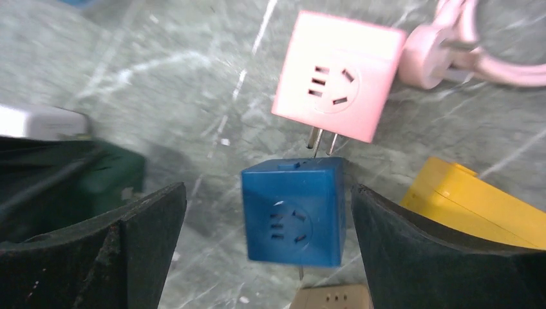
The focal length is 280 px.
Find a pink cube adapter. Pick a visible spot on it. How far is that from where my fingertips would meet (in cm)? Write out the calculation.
Where the fingertips would meet: pixel (267, 188), depth: about 14.9 cm
Pink cube adapter: pixel (344, 53), depth: about 14.7 cm
Ahead = object depth - fingertip depth = 14.7 - 14.9 = -0.2 cm
Right of the fingertips: about 4.1 cm
Down from the fingertips: about -7.2 cm
Total distance = sqrt(ahead^2 + right^2 + down^2) = sqrt((-0.2)^2 + 4.1^2 + (-7.2)^2) = 8.3 cm
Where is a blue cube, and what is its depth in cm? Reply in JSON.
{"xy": [292, 187], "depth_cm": 16.3}
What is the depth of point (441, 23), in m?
0.165
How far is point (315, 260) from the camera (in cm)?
16.3
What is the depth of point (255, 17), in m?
0.220
